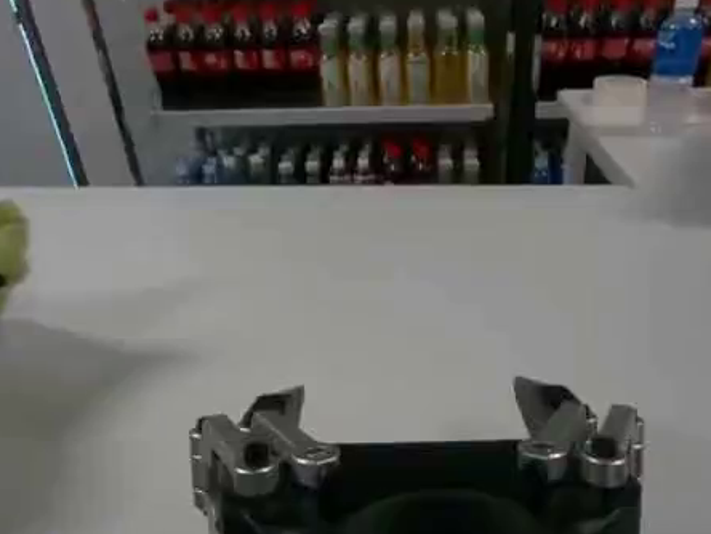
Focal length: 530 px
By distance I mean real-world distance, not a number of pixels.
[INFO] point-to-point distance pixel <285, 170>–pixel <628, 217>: 1.04 metres
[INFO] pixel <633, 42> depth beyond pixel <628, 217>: 0.64 metres
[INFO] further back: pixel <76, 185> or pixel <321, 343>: pixel <76, 185>
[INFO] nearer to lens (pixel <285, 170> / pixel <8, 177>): pixel <285, 170>
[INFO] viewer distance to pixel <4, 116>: 2.12 metres
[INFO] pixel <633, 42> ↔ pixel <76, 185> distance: 2.04 metres
